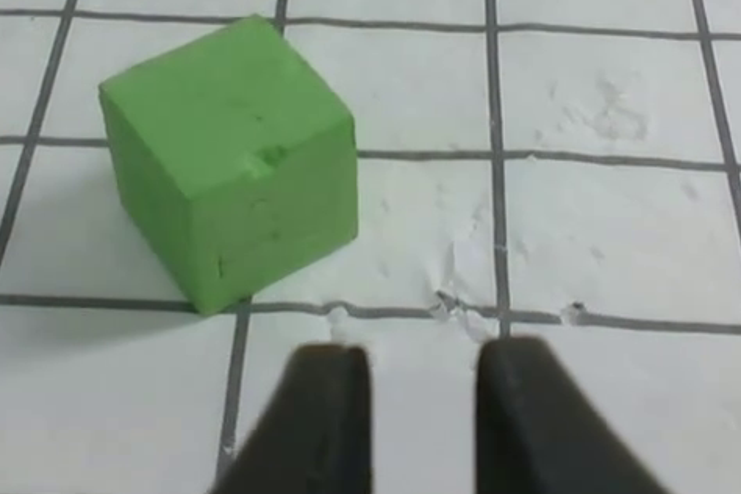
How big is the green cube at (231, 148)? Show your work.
True size ≈ 4.7 cm
Endpoints: (181, 47), (292, 270)
Size in the image = √((292 - 181)² + (270 - 47)²) = 249 px
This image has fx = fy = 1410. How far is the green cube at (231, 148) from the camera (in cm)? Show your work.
Distance from the camera = focal length · true size / size in the image = 1410 · 4.7 / 249 = 26.6 cm
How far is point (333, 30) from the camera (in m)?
0.322
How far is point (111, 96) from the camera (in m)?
0.255
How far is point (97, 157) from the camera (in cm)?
29.4
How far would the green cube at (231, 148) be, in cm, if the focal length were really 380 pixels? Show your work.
Distance from the camera = focal length · true size / size in the image = 380 · 4.7 / 249 = 7.2 cm
